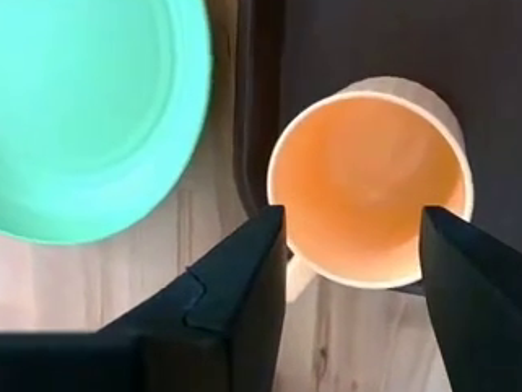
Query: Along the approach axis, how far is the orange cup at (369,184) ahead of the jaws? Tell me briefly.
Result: 18.5 cm ahead.
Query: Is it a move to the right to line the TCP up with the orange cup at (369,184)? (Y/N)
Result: Y.
